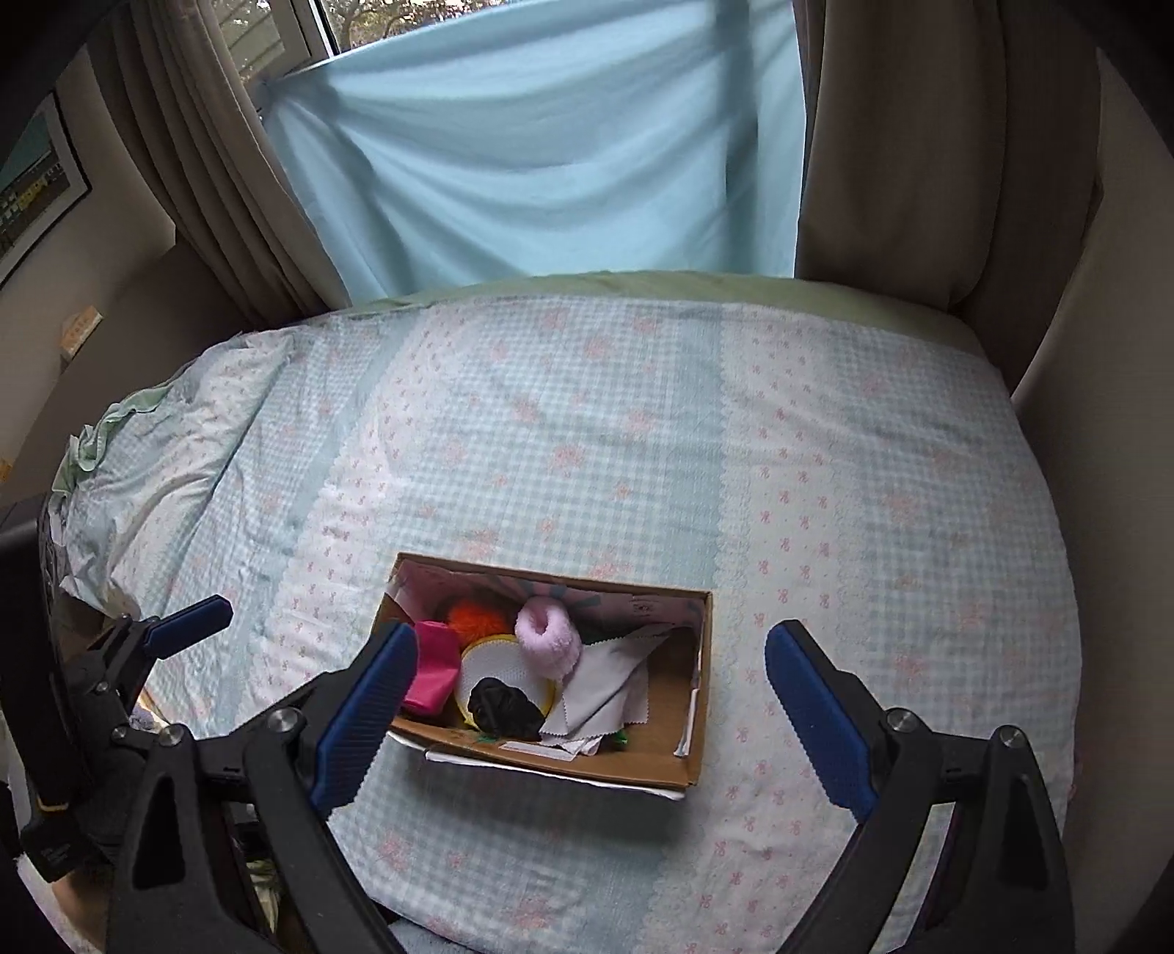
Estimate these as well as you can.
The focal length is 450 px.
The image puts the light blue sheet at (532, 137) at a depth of 0.733 metres.
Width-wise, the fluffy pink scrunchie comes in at 0.052 metres.
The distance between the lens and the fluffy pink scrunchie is 0.388 metres.
